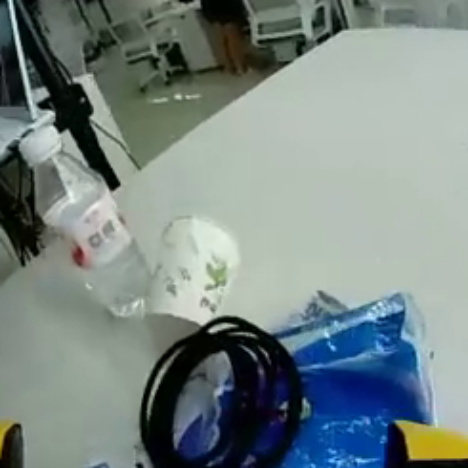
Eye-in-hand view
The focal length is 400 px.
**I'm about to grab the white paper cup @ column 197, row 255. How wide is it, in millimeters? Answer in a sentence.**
The physical width of the white paper cup @ column 197, row 255 comes out to 58 millimeters.

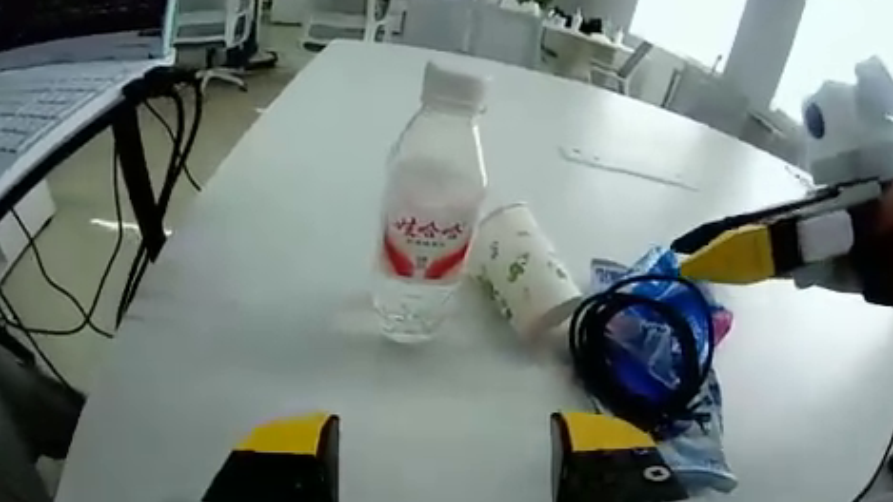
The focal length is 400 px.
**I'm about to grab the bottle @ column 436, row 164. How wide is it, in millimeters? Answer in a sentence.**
The physical width of the bottle @ column 436, row 164 comes out to 49 millimeters.

